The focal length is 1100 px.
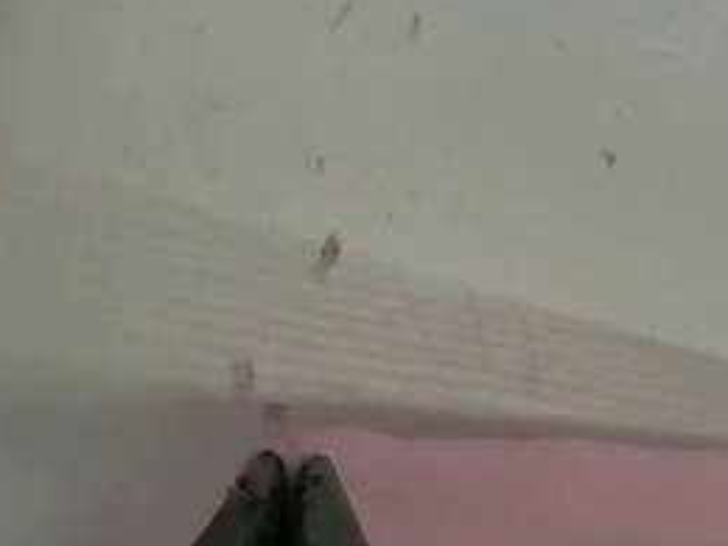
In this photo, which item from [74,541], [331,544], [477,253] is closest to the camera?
[331,544]

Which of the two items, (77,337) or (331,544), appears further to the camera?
(77,337)

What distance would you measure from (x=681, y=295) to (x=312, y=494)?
0.151m

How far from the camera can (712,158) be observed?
26.1 cm

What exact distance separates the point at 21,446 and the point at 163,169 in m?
0.065

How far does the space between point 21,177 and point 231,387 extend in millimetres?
61

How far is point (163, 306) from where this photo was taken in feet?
0.755

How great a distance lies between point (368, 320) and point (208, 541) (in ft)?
0.427

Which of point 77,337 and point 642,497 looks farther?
point 642,497

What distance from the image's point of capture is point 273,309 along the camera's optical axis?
0.772 feet

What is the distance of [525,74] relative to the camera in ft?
0.825

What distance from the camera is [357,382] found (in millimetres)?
239

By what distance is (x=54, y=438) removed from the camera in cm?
22.3

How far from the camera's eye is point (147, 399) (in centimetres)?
22.8

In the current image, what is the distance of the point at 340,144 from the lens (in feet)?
0.790

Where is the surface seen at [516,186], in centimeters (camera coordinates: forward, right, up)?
(25.0, 3.4, 1.9)

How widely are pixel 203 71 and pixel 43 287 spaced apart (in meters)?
0.057

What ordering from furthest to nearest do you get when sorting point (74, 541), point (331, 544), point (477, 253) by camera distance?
point (477, 253), point (74, 541), point (331, 544)

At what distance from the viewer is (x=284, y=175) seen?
9.35 inches

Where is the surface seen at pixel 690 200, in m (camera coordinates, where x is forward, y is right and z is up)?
(0.259, 0.076, 0.017)

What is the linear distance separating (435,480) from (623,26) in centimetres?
11.3

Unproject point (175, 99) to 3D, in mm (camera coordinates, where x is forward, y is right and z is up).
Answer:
(233, -40, 36)

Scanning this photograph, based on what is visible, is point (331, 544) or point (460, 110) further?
point (460, 110)
